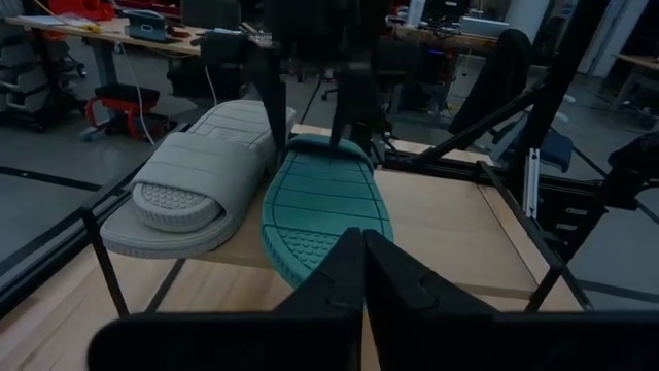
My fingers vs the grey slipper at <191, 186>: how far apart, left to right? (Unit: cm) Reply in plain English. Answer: 13.8 cm to the left.
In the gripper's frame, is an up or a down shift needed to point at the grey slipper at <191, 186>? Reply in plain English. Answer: You'd move down.
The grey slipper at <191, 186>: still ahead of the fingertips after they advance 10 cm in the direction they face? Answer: Yes
